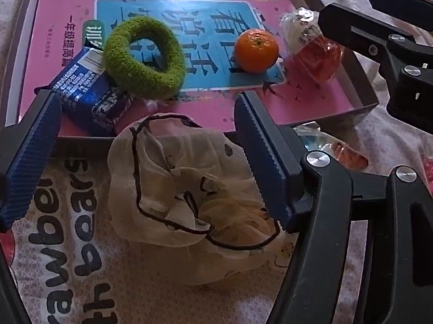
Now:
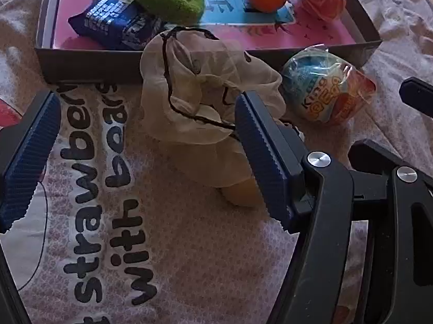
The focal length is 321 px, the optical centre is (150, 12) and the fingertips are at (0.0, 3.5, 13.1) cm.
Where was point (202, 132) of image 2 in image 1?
[173, 235]
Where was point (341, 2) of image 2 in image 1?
[337, 60]
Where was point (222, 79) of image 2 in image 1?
[201, 172]
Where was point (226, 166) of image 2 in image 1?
[200, 266]
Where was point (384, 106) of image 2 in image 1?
[377, 172]
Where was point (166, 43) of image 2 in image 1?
[136, 138]
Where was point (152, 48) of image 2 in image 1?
[121, 144]
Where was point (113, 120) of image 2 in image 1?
[82, 208]
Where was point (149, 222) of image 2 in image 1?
[121, 306]
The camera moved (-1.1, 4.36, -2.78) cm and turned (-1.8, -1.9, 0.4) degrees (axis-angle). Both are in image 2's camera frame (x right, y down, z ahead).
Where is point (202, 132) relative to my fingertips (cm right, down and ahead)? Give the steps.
In image 1: (173, 235)
Lens distortion: too large to triangulate
Estimated depth ≈ 16.6 cm
Right of the camera ≈ 2.8 cm
Down from the camera ≈ 6.6 cm
From the fingertips = (right, down, depth) - fingertips = (2.8, 6.6, 16.6) - (0.0, 3.5, 13.1) = (2.8, 3.1, 3.5) cm
Would the fingertips close on that exact spot? no
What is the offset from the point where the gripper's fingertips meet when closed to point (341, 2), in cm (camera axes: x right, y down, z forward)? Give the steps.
In image 1: (337, 60)
Lens distortion: too large to triangulate
Estimated depth ≈ 27.0 cm
Right of the camera ≈ 18.4 cm
Down from the camera ≈ -0.9 cm
From the fingertips = (right, down, depth) - fingertips = (18.4, -0.9, 27.0) - (0.0, 3.5, 13.1) = (18.4, -4.4, 13.9) cm
Would the fingertips close on that exact spot? no
